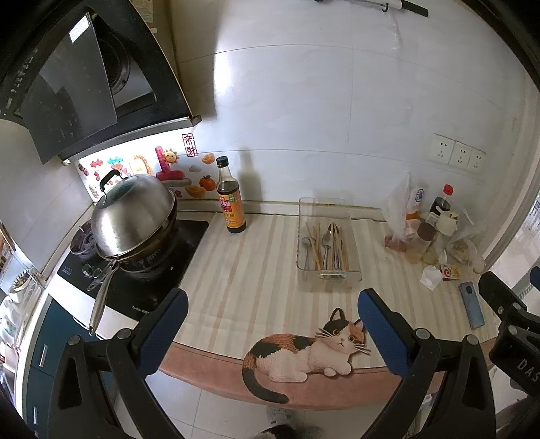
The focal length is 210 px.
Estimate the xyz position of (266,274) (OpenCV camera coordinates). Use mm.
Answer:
(-24, 110, 541)

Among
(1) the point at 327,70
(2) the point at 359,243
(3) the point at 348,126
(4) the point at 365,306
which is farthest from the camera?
(2) the point at 359,243

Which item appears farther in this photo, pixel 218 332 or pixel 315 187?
pixel 315 187

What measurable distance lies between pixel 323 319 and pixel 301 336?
6.6cm

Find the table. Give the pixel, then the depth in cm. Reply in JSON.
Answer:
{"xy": [236, 270], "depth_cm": 55.3}

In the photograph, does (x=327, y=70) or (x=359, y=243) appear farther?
(x=359, y=243)

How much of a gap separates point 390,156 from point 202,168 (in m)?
0.59

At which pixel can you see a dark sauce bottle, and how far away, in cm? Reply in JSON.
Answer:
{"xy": [231, 202], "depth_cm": 57.4}

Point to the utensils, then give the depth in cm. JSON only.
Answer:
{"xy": [325, 246], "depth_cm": 59.1}

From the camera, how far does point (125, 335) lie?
0.06 meters

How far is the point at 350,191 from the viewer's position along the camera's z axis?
61.0 cm

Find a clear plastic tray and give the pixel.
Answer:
(325, 280)

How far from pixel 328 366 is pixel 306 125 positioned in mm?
576

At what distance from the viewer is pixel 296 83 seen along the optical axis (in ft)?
1.31

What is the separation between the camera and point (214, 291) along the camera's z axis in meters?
0.50

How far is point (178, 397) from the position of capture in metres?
0.39

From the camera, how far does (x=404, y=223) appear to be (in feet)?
1.67

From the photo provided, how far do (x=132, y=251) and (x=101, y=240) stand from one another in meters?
0.11

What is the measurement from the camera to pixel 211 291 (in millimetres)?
504

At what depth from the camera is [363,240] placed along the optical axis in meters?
0.60

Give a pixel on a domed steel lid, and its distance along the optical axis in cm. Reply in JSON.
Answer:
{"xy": [131, 212], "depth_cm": 43.5}

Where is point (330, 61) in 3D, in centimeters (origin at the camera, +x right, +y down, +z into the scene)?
(12.9, -39.9, 34.4)

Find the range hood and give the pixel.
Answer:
(84, 84)
